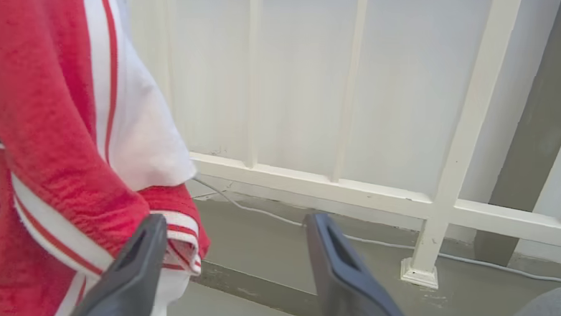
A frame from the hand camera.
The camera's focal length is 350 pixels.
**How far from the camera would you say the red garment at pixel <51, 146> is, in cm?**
11.8 cm

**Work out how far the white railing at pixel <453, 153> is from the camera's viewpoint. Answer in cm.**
67.9 cm

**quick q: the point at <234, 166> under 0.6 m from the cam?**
no

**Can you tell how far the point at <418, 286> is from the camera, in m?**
0.760 m

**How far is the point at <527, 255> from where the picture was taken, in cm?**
89.8 cm

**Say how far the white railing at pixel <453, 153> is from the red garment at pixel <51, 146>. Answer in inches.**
26.8 in

